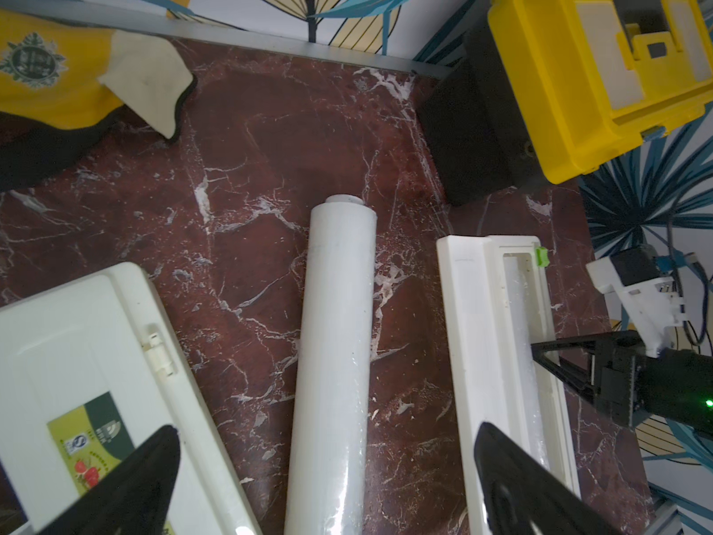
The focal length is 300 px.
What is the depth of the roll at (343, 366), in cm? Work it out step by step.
Physical size ~ 6.3 cm
Endpoints: (298, 363), (369, 368)
Size in the image = sqrt((369 - 298)**2 + (368 - 363)**2) = 71 px
Distance from the camera = focal length * physical size / size in the image = 300 * 6.3 / 71 = 26.6 cm
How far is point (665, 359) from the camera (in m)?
0.255
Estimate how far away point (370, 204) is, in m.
0.366
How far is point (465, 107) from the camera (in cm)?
33.7
